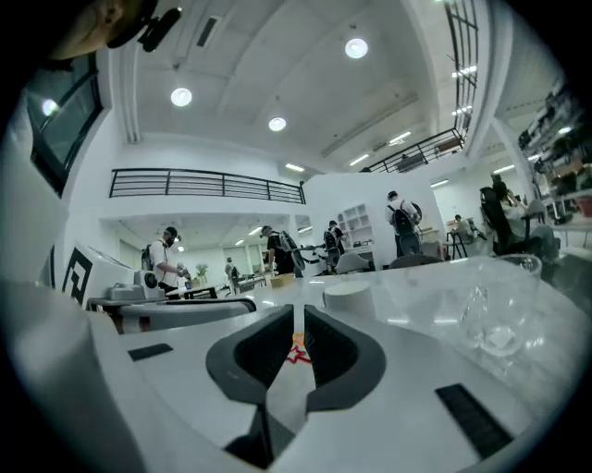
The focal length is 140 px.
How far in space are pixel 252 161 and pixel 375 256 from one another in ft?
15.948

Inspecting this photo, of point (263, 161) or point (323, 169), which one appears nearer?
point (263, 161)

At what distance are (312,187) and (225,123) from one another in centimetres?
367.9

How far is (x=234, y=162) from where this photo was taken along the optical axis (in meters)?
3.980

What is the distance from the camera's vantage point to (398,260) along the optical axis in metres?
1.022

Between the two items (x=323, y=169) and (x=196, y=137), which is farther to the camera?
(x=323, y=169)

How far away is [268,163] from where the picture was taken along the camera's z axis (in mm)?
4781

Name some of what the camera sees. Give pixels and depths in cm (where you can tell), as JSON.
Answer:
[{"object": "cup", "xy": [350, 294], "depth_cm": 19.9}, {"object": "glass", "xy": [496, 314]}, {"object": "red star", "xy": [299, 356], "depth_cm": 19.5}]

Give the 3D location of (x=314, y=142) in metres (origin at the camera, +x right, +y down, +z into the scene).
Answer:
(0.680, -3.938, 5.151)

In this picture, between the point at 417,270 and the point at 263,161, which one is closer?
the point at 417,270

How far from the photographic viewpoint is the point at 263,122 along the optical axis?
386.7 centimetres

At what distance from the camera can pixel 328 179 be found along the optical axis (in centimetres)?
431.0

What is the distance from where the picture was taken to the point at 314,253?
383.3cm

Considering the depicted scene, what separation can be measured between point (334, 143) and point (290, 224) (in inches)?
164.56

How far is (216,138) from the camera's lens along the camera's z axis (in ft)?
11.906

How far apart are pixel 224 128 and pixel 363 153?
587.0cm

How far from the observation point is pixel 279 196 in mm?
4642

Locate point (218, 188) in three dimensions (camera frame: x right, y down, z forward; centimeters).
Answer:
(-224.8, -135.8, 350.7)
